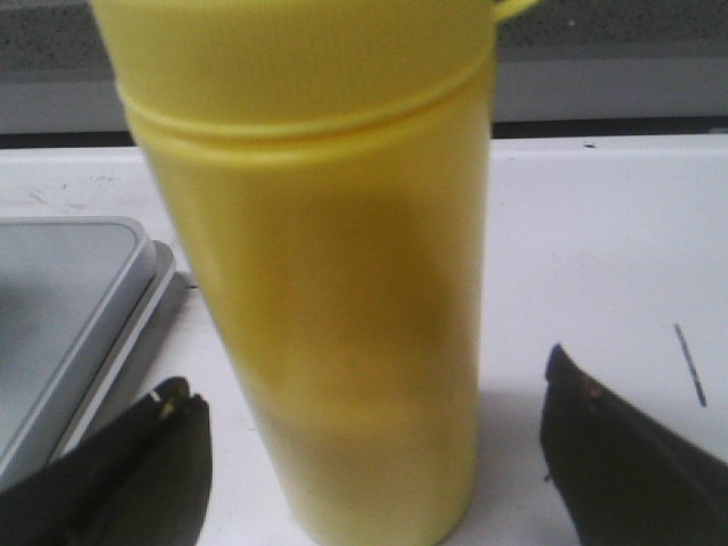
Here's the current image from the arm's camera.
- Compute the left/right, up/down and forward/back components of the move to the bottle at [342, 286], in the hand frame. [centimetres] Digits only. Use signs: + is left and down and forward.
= 0.5, -3.3, -1.0
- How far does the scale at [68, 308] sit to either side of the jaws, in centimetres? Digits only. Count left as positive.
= 11.2
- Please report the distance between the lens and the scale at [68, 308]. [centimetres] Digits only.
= 21.1
